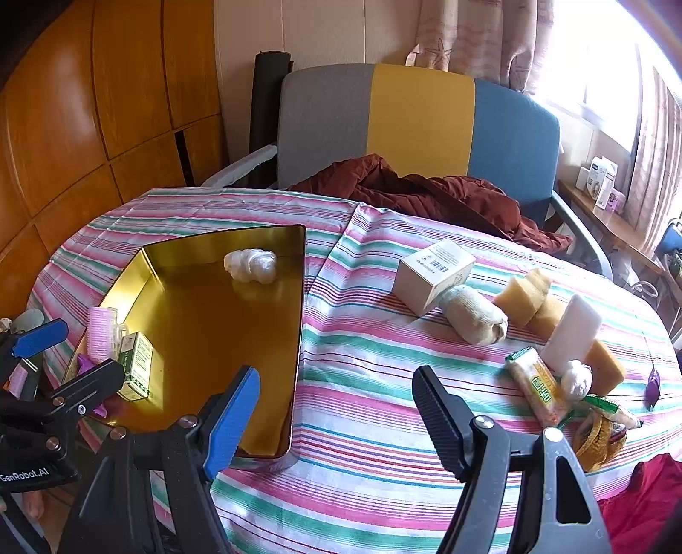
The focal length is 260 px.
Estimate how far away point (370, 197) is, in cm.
55.1
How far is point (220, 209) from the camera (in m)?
0.497
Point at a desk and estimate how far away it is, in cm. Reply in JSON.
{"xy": [362, 460], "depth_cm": 18.2}
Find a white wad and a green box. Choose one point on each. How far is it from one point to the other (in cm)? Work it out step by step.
White wad: at (250, 264), depth ≈ 30.8 cm
Green box: at (137, 367), depth ≈ 20.7 cm
Difference across the image ≈ 15.0 cm
Depth difference = 30.8 - 20.7 = 10.1 cm
Distance = sqrt(difference across the image^2 + depth difference^2) = sqrt(15.0^2 + 10.1^2) = 18.1 cm
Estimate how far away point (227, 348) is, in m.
0.262
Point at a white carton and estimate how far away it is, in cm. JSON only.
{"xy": [433, 273], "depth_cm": 26.6}
